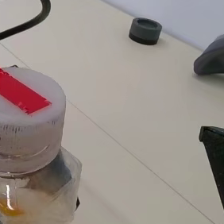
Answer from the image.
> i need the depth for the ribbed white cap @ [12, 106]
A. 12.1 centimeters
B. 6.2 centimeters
A
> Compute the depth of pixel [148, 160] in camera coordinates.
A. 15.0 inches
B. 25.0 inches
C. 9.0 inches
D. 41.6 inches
A
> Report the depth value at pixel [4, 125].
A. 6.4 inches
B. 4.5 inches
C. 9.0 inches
B
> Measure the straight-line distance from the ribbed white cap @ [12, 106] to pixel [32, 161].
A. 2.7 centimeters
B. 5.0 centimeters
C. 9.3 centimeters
A
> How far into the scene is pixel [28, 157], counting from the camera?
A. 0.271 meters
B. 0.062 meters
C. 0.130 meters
C
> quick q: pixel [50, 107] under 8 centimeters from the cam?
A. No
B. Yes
A
